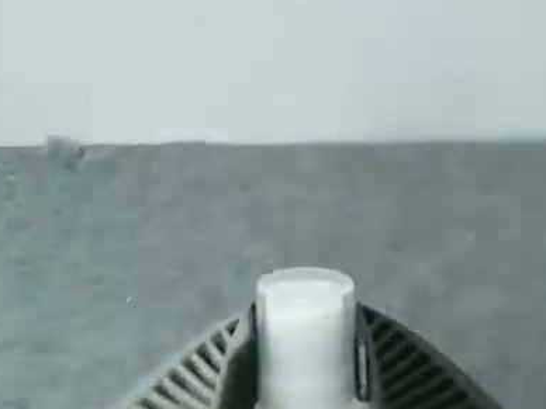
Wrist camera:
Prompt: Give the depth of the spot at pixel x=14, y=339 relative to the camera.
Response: Approximately 359 mm.

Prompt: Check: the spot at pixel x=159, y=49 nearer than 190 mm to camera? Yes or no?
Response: No.

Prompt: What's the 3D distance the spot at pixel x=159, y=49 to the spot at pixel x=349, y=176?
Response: Approximately 162 mm.

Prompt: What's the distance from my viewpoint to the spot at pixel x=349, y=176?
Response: Approximately 415 mm.

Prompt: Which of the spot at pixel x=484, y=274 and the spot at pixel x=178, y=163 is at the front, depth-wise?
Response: The spot at pixel x=484, y=274.

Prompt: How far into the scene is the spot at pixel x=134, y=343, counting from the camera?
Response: Approximately 347 mm.

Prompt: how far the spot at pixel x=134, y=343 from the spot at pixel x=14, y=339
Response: Approximately 66 mm.

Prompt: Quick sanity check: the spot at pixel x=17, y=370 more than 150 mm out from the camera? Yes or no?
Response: Yes.

